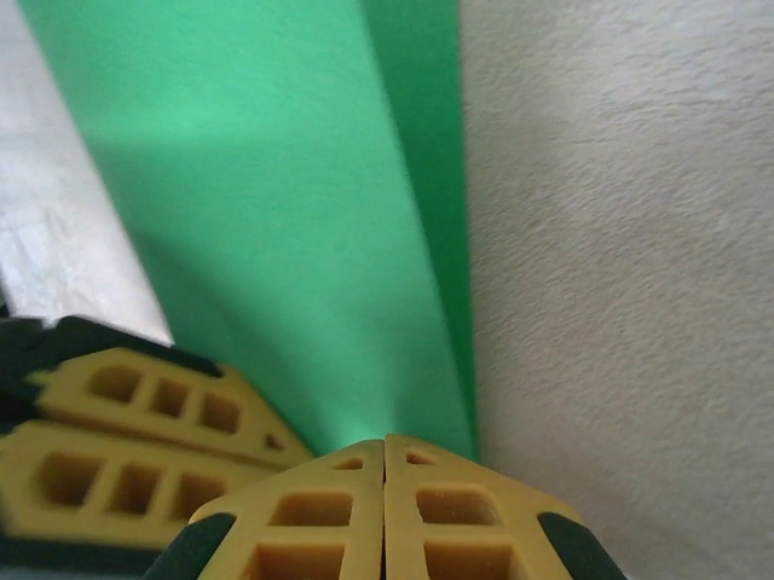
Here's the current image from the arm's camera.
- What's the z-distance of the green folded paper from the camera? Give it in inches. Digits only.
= 3.3
